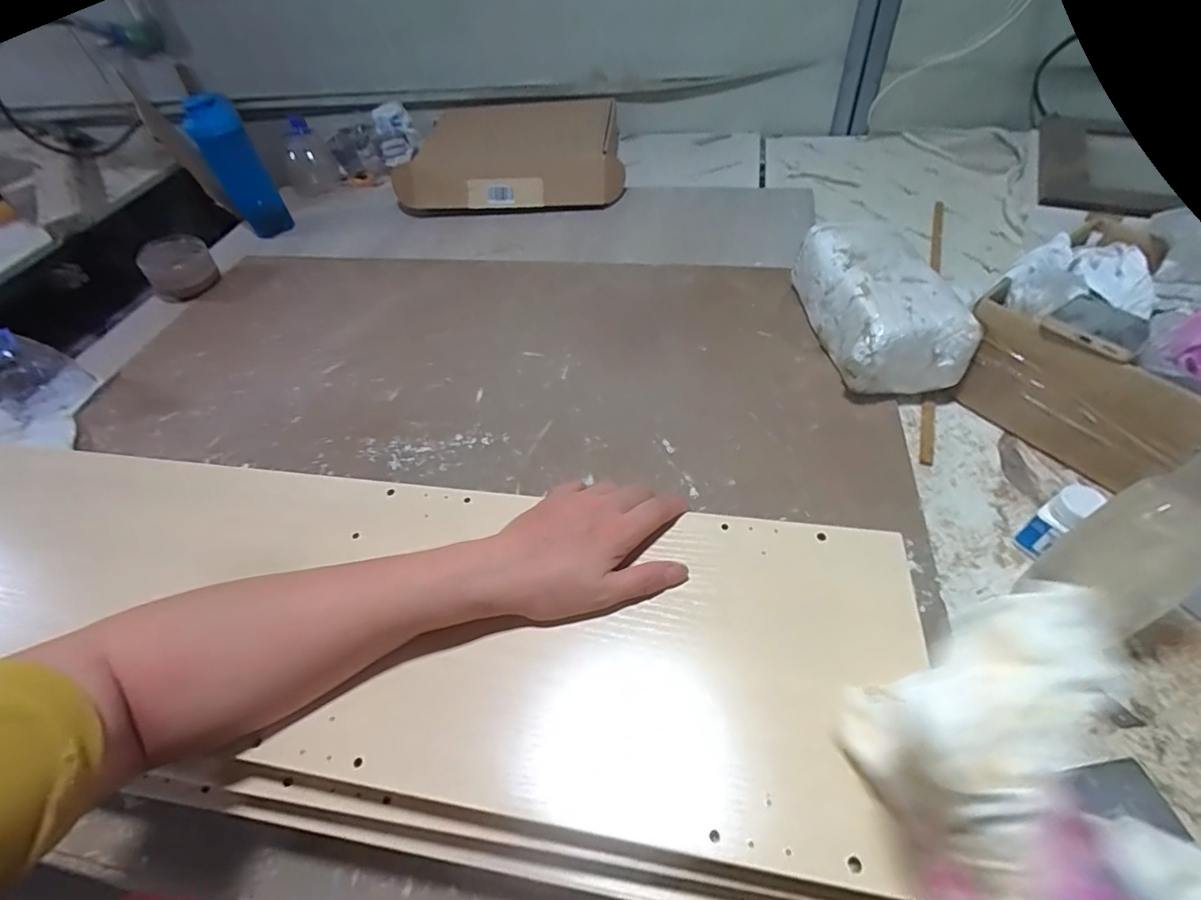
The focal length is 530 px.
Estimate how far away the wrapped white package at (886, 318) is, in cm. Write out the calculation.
Endpoints: (802, 308), (970, 308)
Physical size: about 20.5 cm
Size in pixels = 970 - 802 = 168 px
Depth = focal length * physical size / size in pixels = 530 * 20.5 / 168 = 64.7 cm
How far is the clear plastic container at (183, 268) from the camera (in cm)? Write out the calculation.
Endpoints: (161, 238), (197, 297)
Physical size: about 12.2 cm
Size in pixels = sqrt((197 - 161)^2 + (297 - 238)^2) = 69 px
Depth = focal length * physical size / size in pixels = 530 * 12.2 / 69 = 93.7 cm
